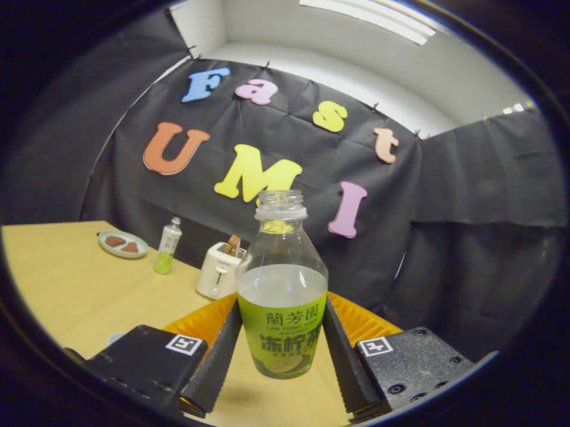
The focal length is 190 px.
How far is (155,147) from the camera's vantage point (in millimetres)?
691

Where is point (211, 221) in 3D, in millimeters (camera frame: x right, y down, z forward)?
(-297, 36, 737)

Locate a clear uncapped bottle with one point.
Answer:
(281, 279)

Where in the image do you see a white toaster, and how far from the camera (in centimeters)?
[217, 274], 47.0 centimeters

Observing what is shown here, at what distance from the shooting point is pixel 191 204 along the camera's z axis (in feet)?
2.370

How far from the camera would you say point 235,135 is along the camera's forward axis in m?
0.780

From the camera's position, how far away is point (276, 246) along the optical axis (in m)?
0.108

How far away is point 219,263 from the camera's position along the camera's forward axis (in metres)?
0.474

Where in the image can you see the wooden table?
(79, 291)

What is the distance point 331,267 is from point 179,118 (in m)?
1.106

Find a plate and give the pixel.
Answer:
(123, 244)

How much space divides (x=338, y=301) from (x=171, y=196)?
0.795m

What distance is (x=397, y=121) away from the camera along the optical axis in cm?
101.1

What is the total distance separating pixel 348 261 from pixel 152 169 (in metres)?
1.031

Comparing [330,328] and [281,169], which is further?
[281,169]

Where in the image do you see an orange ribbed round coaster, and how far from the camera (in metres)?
[366, 323], 0.086 metres

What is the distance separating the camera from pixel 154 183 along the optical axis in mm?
686

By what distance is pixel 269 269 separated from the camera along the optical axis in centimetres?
10.3

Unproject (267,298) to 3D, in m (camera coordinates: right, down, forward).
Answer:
(-0.010, 0.054, 0.097)

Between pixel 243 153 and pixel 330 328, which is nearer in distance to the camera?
pixel 330 328

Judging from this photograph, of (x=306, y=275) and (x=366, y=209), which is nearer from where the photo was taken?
(x=306, y=275)

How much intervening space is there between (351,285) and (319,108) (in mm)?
1068
